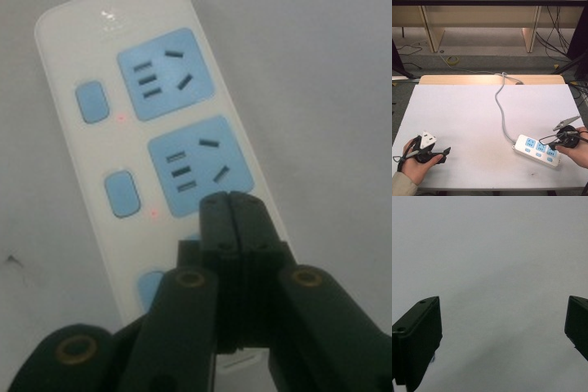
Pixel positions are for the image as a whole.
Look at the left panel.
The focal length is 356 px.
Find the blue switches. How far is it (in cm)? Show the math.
Location: (121, 193)
Edge pixels: (115, 172), (128, 214)
Size in pixels = √((128 − 115)² + (214 − 172)²) = 44 px
True size ≈ 1.8 cm
Distance = focal length × true size / size in pixels = 356 × 1.8 / 44 = 14.6 cm
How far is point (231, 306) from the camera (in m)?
0.079
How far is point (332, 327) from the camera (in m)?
0.057
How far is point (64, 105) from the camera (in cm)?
14.6
